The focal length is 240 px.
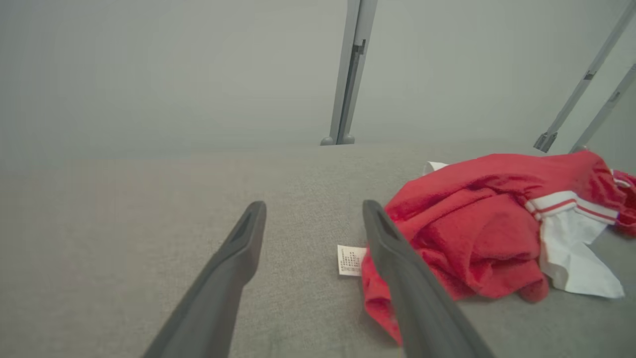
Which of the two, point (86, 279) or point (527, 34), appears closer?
point (86, 279)

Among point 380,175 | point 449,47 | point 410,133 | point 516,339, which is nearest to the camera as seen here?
point 516,339

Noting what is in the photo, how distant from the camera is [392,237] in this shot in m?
0.084

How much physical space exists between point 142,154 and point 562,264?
777 mm

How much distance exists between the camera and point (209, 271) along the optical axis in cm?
6.9

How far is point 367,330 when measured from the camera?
0.185m

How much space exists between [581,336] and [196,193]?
40.9 cm

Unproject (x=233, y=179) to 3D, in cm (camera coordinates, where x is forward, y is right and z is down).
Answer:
(32.2, -11.0, -1.4)

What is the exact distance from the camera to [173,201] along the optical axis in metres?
0.275

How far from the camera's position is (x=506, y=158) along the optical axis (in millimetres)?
250

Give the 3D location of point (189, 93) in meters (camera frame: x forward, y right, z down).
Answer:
(0.556, -0.295, -0.221)

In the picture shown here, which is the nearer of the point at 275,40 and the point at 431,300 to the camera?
the point at 431,300

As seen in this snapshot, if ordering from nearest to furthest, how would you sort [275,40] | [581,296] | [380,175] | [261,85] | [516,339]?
[516,339] < [581,296] < [380,175] < [275,40] < [261,85]

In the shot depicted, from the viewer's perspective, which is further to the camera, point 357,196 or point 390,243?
point 357,196

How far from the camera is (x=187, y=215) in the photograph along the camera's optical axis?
0.850ft

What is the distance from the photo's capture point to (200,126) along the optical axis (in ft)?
1.998

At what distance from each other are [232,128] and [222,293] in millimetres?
635

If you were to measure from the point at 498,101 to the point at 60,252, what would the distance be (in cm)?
115.1

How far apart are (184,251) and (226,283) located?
18.4 centimetres

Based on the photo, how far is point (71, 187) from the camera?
0.287 meters

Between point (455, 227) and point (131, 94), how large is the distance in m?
0.654

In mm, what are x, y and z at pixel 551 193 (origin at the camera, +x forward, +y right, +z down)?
(216, 215, 4)

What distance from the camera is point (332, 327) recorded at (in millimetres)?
183
